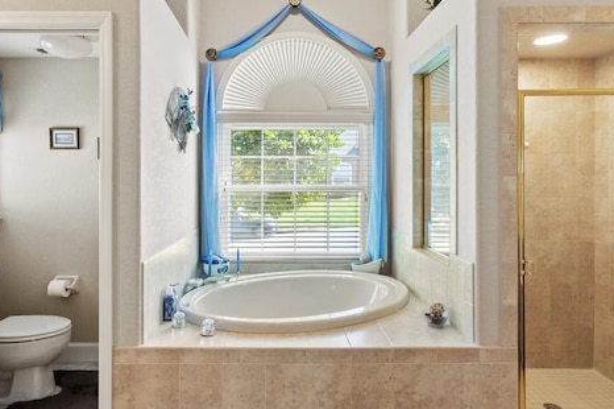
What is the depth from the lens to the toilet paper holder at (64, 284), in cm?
316.2
